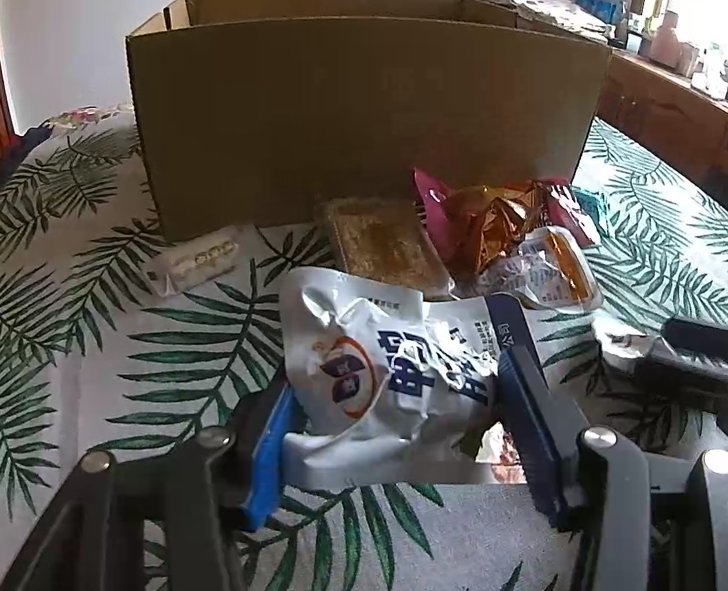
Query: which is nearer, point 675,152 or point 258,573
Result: Point 258,573
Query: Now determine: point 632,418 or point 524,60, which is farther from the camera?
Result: Point 524,60
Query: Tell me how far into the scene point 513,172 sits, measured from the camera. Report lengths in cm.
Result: 28 cm
